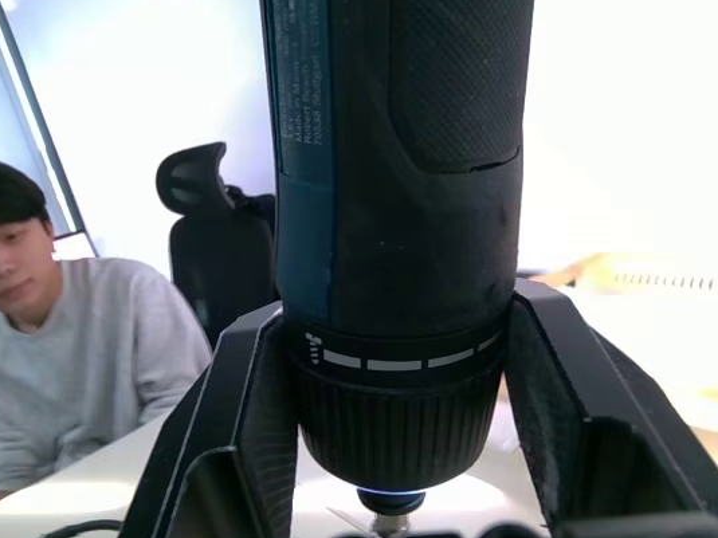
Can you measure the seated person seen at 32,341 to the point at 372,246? They're about 978 mm apart.
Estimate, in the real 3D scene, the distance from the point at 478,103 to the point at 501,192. Just about 12 mm.
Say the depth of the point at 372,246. Approximately 68 mm.
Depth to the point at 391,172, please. Around 65 mm.
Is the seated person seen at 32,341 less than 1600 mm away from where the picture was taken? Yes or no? yes
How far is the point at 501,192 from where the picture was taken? 70 mm.
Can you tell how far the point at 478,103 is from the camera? Looks like 64 mm.
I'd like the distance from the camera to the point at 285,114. It's 68 mm away.
